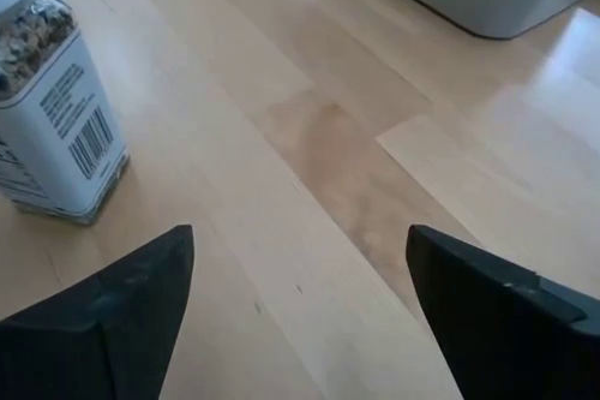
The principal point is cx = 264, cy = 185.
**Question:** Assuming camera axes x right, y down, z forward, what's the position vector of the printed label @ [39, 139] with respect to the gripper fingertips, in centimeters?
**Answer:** -8.5, -3.3, 1.8

